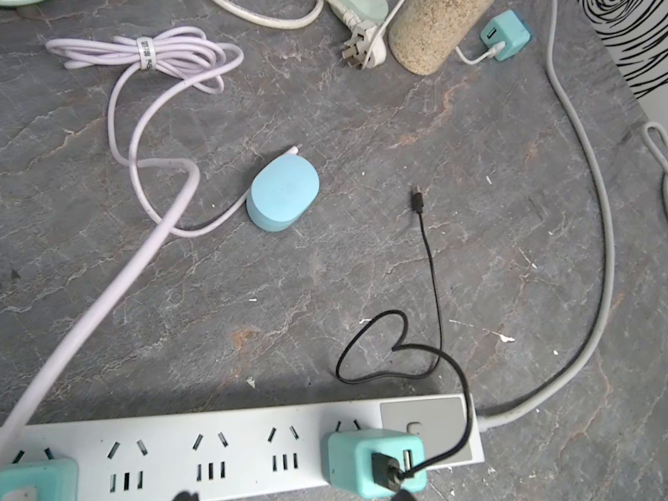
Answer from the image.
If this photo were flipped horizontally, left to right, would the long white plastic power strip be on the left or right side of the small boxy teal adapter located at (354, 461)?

Right

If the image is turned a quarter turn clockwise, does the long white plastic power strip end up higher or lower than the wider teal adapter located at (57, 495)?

Lower

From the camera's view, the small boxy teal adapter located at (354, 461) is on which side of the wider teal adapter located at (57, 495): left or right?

Right

